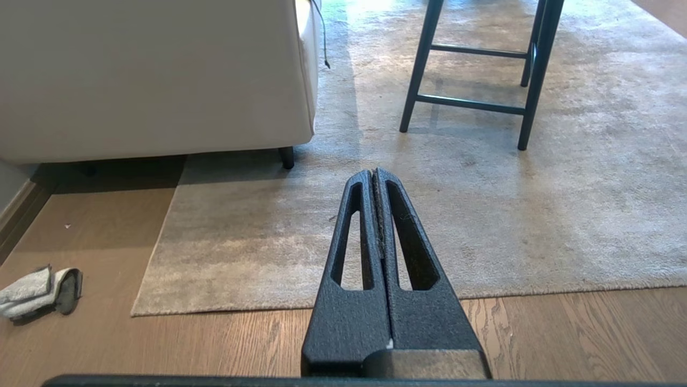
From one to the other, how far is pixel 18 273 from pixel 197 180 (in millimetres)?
483

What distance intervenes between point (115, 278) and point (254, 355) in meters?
0.423

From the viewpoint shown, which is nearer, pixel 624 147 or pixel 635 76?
pixel 624 147

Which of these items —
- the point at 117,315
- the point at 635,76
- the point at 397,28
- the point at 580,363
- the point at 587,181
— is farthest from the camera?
the point at 397,28

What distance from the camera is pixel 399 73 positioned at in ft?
4.487

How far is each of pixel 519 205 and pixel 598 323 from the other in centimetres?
32.4

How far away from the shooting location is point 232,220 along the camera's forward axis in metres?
0.943

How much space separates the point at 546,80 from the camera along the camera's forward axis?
1.282 m

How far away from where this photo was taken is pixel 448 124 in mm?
1154

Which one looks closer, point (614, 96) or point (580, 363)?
point (580, 363)

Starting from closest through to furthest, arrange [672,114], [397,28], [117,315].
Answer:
[117,315] < [672,114] < [397,28]

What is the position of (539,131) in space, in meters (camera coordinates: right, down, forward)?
(0.627, -0.209, 1.108)

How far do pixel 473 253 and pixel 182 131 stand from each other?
2.558ft

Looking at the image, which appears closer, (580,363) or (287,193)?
(580,363)

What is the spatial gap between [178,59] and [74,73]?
0.232 m

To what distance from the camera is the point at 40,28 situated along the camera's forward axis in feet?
2.176

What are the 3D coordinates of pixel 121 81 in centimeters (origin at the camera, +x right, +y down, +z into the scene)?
(-48.8, -25.0, 75.3)

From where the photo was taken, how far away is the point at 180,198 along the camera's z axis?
1.003 metres

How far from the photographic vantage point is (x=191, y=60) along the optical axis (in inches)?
28.45

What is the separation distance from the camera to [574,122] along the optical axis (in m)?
1.128

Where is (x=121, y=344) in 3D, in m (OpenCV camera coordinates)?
(-0.486, 0.322, 0.753)

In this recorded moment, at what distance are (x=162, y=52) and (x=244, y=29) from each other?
182mm

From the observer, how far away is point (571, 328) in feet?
2.368
